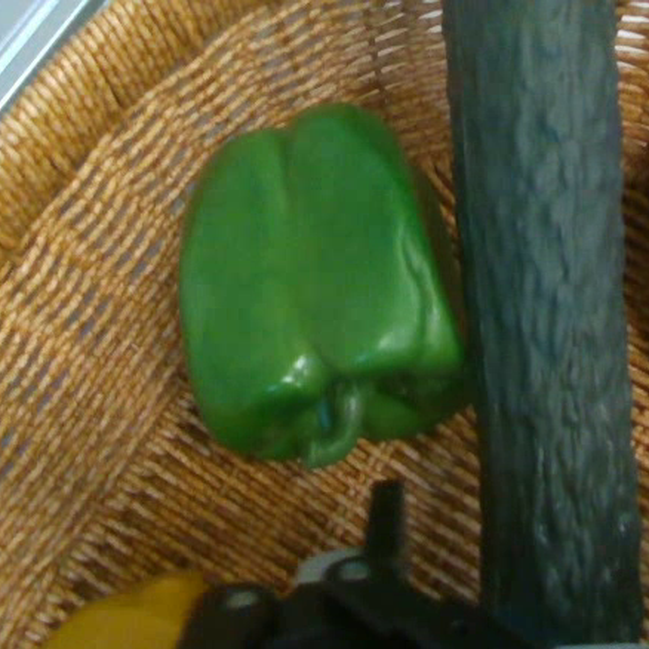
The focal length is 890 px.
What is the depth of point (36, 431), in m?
0.242
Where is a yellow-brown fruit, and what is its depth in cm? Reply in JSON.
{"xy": [105, 643], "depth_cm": 19.6}
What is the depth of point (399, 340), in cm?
19.5
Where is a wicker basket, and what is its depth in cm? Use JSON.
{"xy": [74, 387], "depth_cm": 24.6}
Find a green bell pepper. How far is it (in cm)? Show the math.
Pixel: (320, 280)
Edge pixels: (279, 129), (350, 451)
Span in pixels = sqrt((350 - 279)**2 + (451 - 129)**2) = 330 px
Real span ~ 8.0 cm
Distance = focal length * real span / span in pixels = 890 * 8.0 / 330 = 21.6 cm
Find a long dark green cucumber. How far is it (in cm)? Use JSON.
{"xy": [543, 298], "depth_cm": 17.9}
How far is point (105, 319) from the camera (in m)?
0.247
